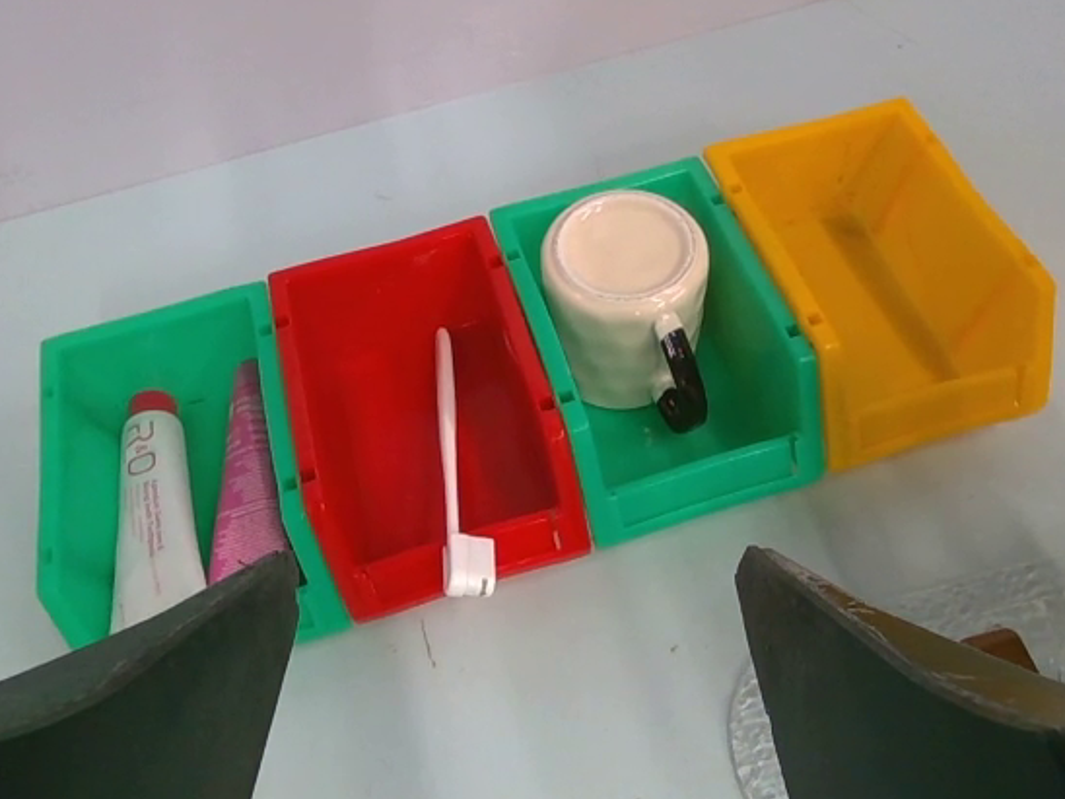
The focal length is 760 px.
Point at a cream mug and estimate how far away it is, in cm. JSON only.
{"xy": [622, 296], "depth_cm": 36.5}
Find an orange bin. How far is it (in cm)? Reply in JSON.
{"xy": [894, 288], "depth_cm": 45.6}
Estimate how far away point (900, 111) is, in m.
0.417
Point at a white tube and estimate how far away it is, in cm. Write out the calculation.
Position in the image: (146, 510)
Edges: (119, 510), (193, 514)
Apparent size = sqrt((193 - 119)^2 + (514 - 510)^2) = 74 px
Actual size: about 3.8 cm
Depth = focal length * actual size / apparent size = 760 * 3.8 / 74 = 39.0 cm
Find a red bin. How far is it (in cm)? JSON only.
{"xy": [510, 432], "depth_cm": 43.7}
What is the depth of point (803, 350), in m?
0.355
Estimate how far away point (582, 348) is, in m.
0.394
